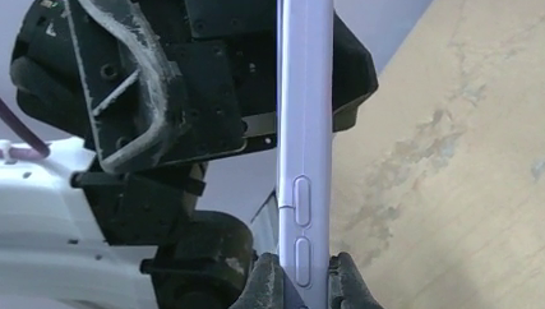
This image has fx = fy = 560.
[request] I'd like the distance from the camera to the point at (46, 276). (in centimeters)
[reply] I'd estimate 42.1 cm.
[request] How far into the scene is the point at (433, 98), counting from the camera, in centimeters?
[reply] It's about 51.4 cm away.
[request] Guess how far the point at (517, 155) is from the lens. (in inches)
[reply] I'd estimate 14.4 in.
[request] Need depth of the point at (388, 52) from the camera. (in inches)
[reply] It's roughly 26.9 in from the lens.
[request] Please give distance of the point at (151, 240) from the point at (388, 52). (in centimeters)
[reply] Just about 42.2 cm.
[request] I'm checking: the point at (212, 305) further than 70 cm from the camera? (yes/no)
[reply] No
